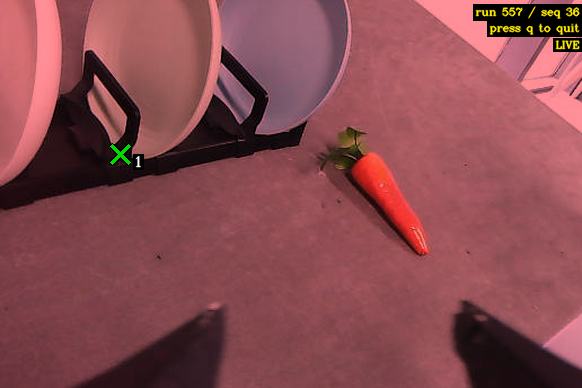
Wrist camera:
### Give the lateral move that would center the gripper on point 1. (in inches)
left by 8.3

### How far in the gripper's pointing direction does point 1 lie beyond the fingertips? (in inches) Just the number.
14.3

